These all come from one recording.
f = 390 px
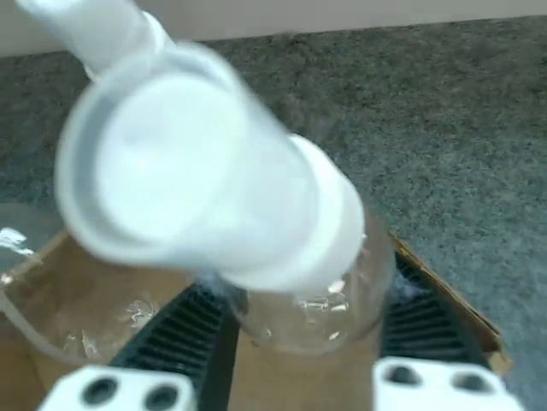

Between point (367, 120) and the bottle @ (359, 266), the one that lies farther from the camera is point (367, 120).
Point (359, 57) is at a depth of 0.259 m.
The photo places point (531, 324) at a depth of 0.168 m.
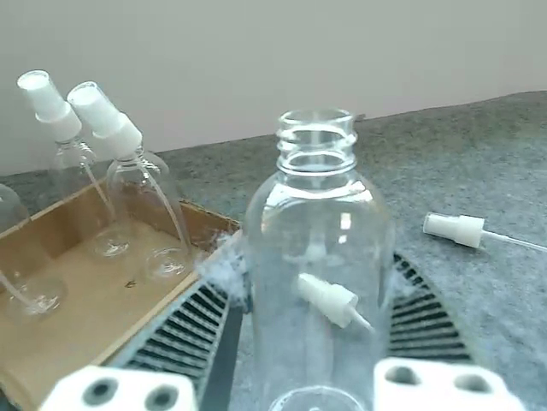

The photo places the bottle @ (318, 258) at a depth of 0.107 m.
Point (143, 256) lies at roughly 0.310 m from the camera.
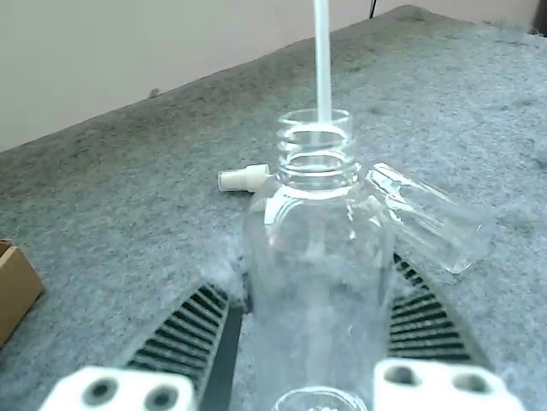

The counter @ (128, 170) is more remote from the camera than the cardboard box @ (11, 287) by 0.127 m.
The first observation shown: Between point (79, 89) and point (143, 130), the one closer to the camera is point (143, 130).
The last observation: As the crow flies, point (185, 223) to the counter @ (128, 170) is 0.102 m.
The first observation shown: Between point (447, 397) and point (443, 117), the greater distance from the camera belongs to point (443, 117).
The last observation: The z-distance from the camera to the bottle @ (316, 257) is 0.104 m.
